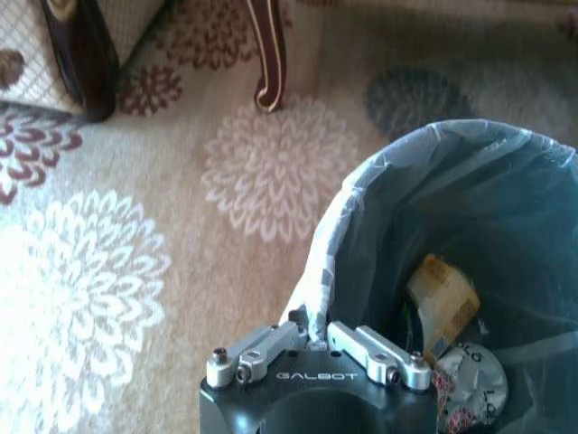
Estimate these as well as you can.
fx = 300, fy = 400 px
**Question:** Distance of the spot at pixel (41, 326) from the lens? A rough figure will do.
**Answer:** Around 596mm.

**Question:** How much farther off is the spot at pixel (149, 207) than the spot at pixel (181, 332)? A rough figure will do.
**Answer:** Around 148mm.

**Question:** Let me know the depth of the spot at pixel (177, 253). A rough figure will do.
**Answer:** Around 685mm.

**Question:** If you measured from the camera, would the spot at pixel (156, 349) or the spot at pixel (469, 43) be closer?
**Answer:** The spot at pixel (156, 349).

**Question:** What's the depth to the spot at pixel (122, 263)? A rough figure will do.
**Answer:** Around 669mm.

